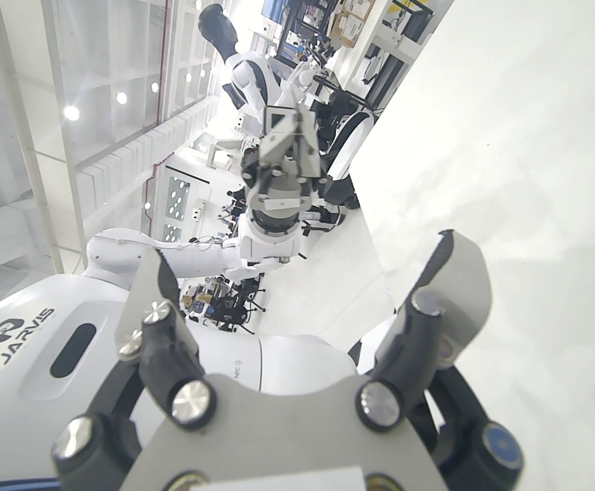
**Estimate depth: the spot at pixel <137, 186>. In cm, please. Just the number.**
487.4

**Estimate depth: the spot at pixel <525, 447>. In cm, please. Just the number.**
16.5

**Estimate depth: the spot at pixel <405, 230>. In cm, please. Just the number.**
34.4

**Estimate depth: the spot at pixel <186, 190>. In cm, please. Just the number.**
528.1

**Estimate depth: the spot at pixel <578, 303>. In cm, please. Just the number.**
16.2

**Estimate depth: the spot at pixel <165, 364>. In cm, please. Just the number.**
6.8

